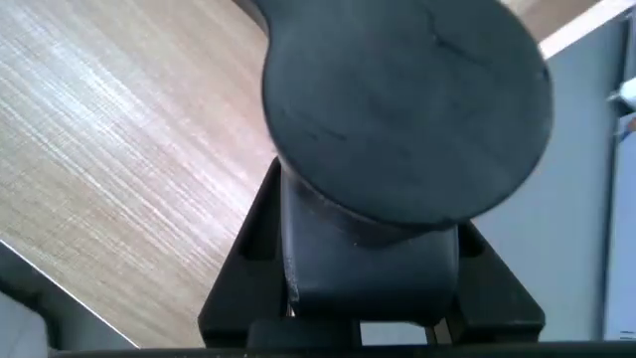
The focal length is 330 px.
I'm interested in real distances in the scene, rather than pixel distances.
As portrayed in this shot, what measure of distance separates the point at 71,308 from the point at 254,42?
0.77 m

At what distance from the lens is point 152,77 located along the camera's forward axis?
254mm

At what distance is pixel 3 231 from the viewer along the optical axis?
20.6 centimetres

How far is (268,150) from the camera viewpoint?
273 millimetres

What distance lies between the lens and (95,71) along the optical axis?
0.782ft

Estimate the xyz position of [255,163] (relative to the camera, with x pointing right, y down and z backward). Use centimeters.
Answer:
(-4.9, -1.1, -26.5)

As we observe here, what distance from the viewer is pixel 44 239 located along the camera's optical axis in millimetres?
211

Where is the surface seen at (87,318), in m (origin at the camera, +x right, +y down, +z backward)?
(-0.514, 0.321, -0.717)

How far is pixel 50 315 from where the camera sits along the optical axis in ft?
2.27

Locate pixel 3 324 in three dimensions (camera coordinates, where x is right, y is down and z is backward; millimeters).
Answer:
(-646, 307, -660)

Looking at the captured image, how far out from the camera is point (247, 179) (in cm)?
25.9

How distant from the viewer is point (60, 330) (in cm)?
69.0

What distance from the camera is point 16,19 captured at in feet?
0.76
